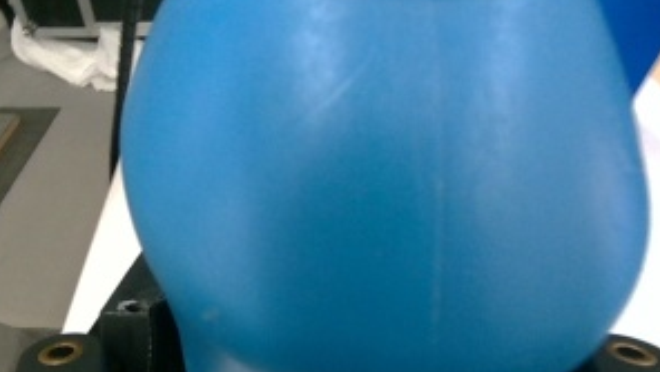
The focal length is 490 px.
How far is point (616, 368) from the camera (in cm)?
6.7
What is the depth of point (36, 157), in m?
1.487
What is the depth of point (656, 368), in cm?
6.9
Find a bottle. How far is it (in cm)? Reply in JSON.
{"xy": [386, 188], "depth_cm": 4.9}
